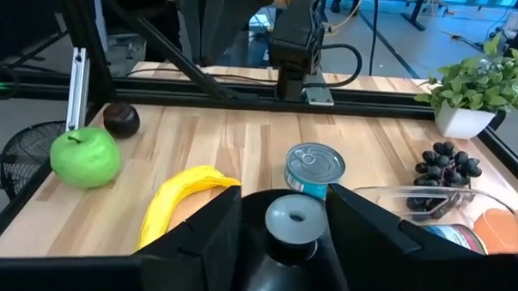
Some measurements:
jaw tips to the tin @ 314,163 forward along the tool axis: 0.28 meters
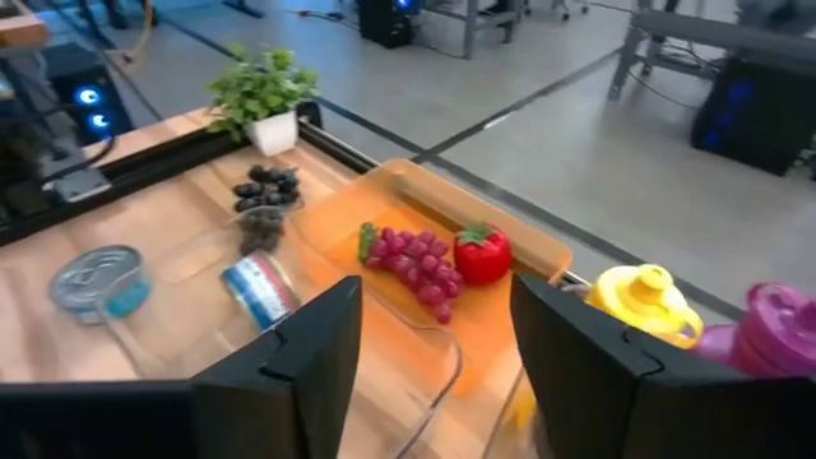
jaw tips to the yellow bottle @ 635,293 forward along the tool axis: 0.10 meters
